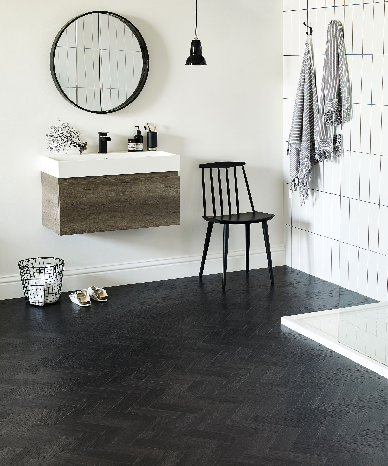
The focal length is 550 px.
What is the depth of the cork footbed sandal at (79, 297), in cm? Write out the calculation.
Opposite edges: (70, 300), (89, 294)
Real size ≈ 14.4 cm
Size in the image = √((89 − 70)² + (300 − 294)²) = 20 px
Distance = focal length × real size ÷ size in the image = 550 × 14.4 ÷ 20 = 396.0 cm
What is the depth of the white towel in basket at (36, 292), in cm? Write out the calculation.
Opposite edges: (36, 279), (36, 305)
Real size ≈ 18.5 cm
Size in the image = 305 − 279 = 26 px
Distance = focal length × real size ÷ size in the image = 550 × 18.5 ÷ 26 = 391.3 cm
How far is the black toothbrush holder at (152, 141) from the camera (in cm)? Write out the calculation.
Opposite edges: (152, 131), (152, 150)
Real size ≈ 15.2 cm
Size in the image = 150 − 131 = 19 px
Distance = focal length × real size ÷ size in the image = 550 × 15.2 ÷ 19 = 440.0 cm
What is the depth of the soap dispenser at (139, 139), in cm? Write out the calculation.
Opposite edges: (138, 125), (139, 150)
Real size ≈ 20.0 cm
Size in the image = √((139 − 138)² + (150 − 125)²) = 25 px
Distance = focal length × real size ÷ size in the image = 550 × 20.0 ÷ 25 = 440.0 cm
